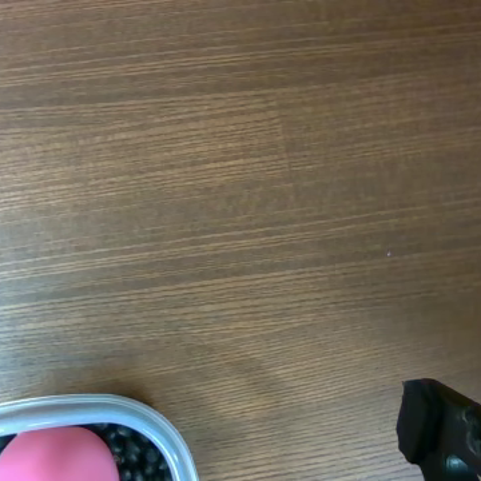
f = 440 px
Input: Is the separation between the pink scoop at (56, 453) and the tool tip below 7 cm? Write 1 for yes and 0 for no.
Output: 0
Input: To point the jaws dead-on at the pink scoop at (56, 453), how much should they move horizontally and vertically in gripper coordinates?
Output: left by 6.9 cm, down by 10.4 cm
